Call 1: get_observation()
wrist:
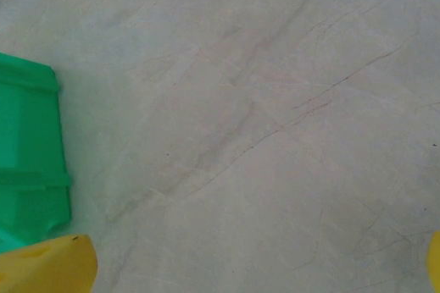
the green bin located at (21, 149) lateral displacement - Left 0.18m
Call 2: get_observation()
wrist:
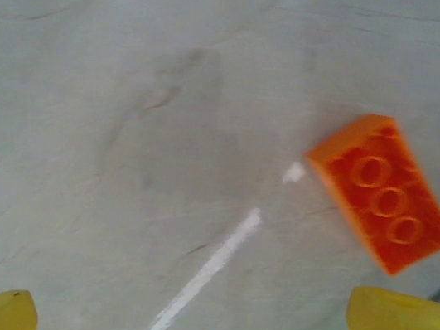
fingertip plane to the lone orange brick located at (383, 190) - 0.05m
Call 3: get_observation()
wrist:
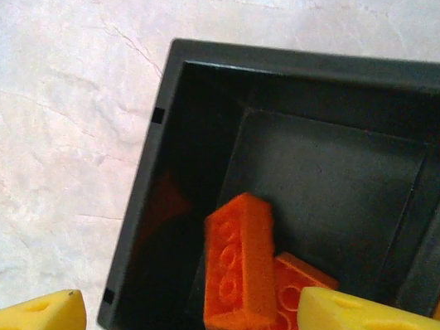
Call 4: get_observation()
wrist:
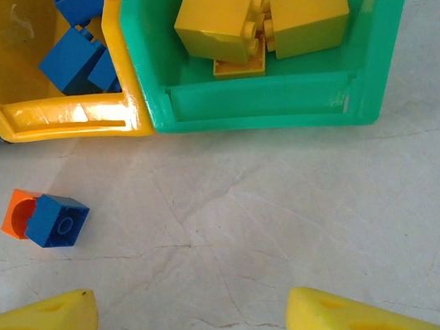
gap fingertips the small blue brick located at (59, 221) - 0.15m
